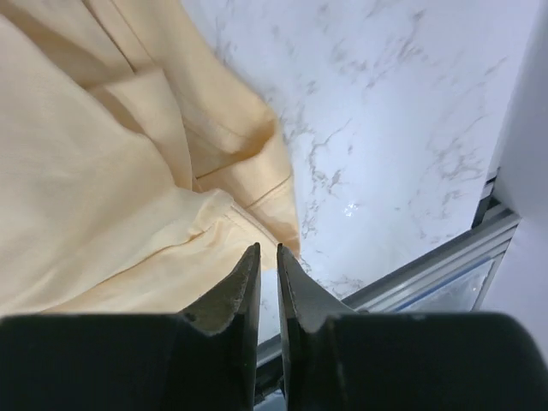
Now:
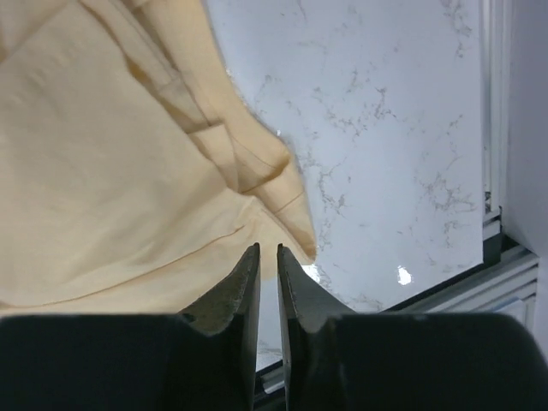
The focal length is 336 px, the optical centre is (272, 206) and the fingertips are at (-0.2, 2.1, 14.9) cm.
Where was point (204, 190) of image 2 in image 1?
[135, 182]
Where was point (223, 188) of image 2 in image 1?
[168, 187]
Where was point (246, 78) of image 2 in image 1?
out of view
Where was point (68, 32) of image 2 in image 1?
out of view
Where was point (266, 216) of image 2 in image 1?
[237, 215]
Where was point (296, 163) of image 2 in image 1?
[282, 131]
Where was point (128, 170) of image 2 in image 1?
out of view
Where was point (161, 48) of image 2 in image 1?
out of view
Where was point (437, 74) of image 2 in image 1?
out of view
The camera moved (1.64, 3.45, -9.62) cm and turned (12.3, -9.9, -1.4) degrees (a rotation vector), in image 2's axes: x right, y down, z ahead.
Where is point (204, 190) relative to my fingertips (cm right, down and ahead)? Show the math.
Same point in image 1: (135, 182)
Lens distortion: small
Corrected for the turn = (135, 182) rotated by (-12.3, 9.9, 1.4) degrees = (198, 252)
Disparity in y = 252 - 190 = 62 px
Pixels from centre = 252 - 206 = 46 px
Depth = (focal length · move down - pixels from centre · move ahead) / disparity = (336 · 3.45 - 46 · (-9.62)) / 62 = (1159.2 - (-442.52)) / 62 = 1601.72 / 62 = 25.8 cm
Right of the camera = (x - centre x) · depth / focal length = (204 - 272) · 25.8 / 336 = -5.2 cm
Down from the camera = (y - centre y) · depth / focal length = (190 - 206) · 25.8 / 336 = -1.2 cm
Offset = (right, down, depth) - fingertips = (-5.2, -1.2, 25.8) - (-0.2, 2.1, 14.9) = (-5.0, -3.3, 10.9) cm
If I closed now, would that point be between the fingertips? no
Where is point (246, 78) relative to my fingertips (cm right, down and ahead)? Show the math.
Same point in image 1: out of view, so can't triangulate
Estimated depth ≈ 23.4 cm
Right of the camera = (x - centre x) · depth / focal length = (246 - 272) · 23.4 / 336 = -1.8 cm
Down from the camera = (y - centre y) · depth / focal length = (78 - 206) · 23.4 / 336 = -8.9 cm
Offset = (right, down, depth) - fingertips = (-1.8, -8.9, 23.4) - (-0.2, 2.1, 14.9) = (-1.6, -11.0, 8.5) cm
If I closed now, would that point be between the fingertips? no
